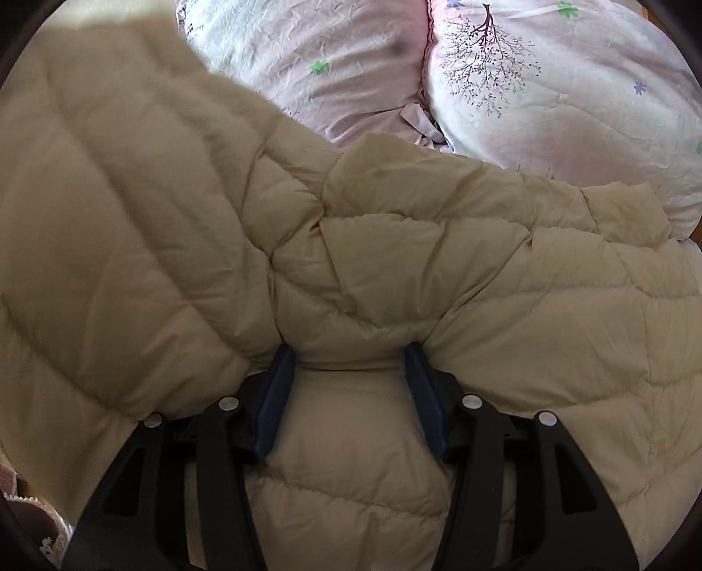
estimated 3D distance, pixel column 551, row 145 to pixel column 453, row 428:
0.311 m.
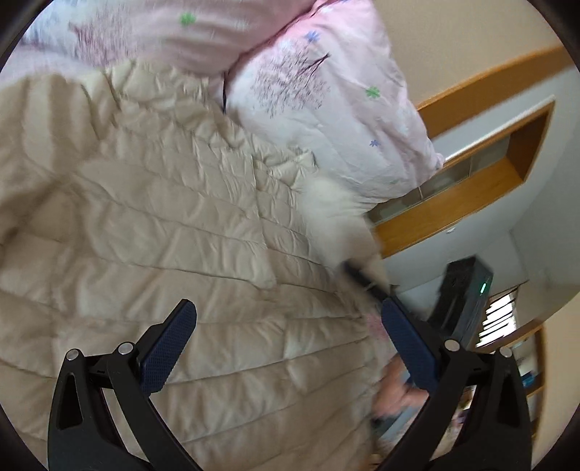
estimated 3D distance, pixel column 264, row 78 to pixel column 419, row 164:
0.375 m.
